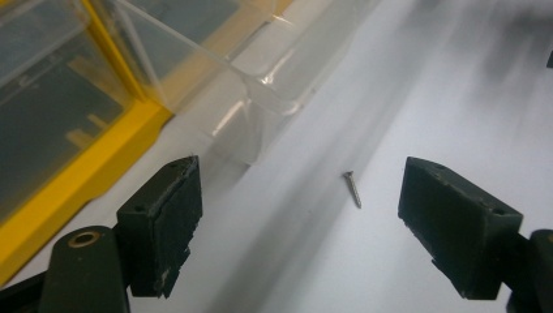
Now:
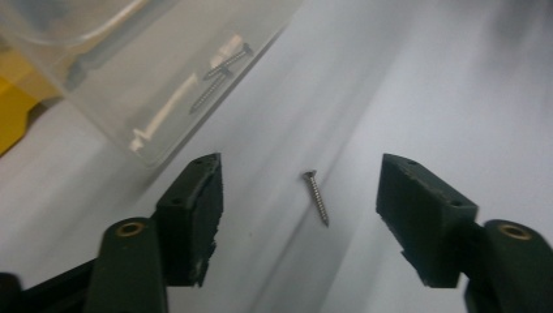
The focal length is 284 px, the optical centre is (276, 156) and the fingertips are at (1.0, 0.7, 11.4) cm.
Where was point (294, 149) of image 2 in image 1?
[337, 156]
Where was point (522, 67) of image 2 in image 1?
[507, 100]
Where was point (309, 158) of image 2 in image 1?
[347, 163]
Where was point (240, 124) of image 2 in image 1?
[300, 137]
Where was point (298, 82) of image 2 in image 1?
[339, 109]
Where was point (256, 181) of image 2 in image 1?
[312, 177]
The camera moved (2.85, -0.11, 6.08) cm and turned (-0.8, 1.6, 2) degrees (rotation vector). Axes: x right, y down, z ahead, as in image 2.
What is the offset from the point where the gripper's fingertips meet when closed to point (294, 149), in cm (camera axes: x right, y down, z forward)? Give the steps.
In image 1: (337, 156)
Lens distortion: small
With the camera's turn undone = (337, 156) rotated by (0.8, -1.6, -2) degrees = (329, 150)
Shift in x = 329 − 294 = 35 px
Pixels from centre = 329 − 276 = 53 px
Depth = (focal length × move right − pixels from centre × move ahead) / shift = (284 × 2.85 − 53 × 6.08) / 35 = (809.4 − 322.24) / 35 = 487.16 / 35 = 13.9 cm
Right of the camera = (x − centre x) × depth / focal length = (294 − 276) × 13.9 / 284 = 0.9 cm
Down from the camera = (y − centre y) × depth / focal length = (149 − 156) × 13.9 / 284 = -0.3 cm
Offset = (right, down, depth) − fingertips = (0.9, -0.3, 13.9) − (1.0, 0.7, 11.4) = (-0.1, -1.0, 2.5) cm
If I closed now, would that point be between the fingertips? no
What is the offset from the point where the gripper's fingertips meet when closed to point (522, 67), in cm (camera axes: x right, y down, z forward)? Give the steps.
In image 1: (507, 100)
Lens distortion: small
With the camera's turn undone = (507, 100) rotated by (0.8, -1.6, -2) degrees = (493, 89)
Shift in x = 493 − 522 = -29 px
Pixels from centre = 493 − 276 = 217 px
Depth = (focal length × move right − pixels from centre × move ahead) / shift = (284 × 2.85 − 217 × 6.08) / (-29) = (809.4 − 1319.36) / (-29) = -509.96 / (-29) = 17.6 cm
Right of the camera ≈ 15.4 cm
Down from the camera ≈ -5.6 cm
Offset = (right, down, depth) − fingertips = (15.4, -5.6, 17.6) − (1.0, 0.7, 11.4) = (14.4, -6.3, 6.2) cm
If I closed now, would that point be between the fingertips? no
